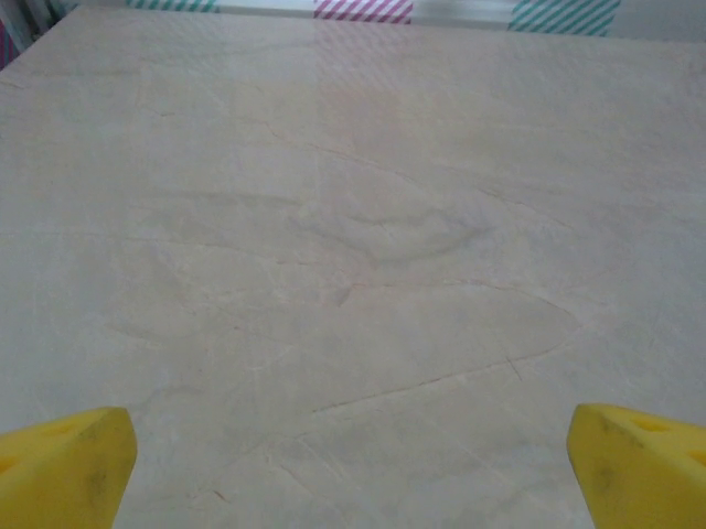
[INFO] the spot at (357, 254) depth value: 205 millimeters
[INFO] camera depth of the spot at (225, 207): 222 millimeters
[INFO] depth of the spot at (380, 259): 203 millimeters
[INFO] the spot at (661, 313) depth: 188 millimeters
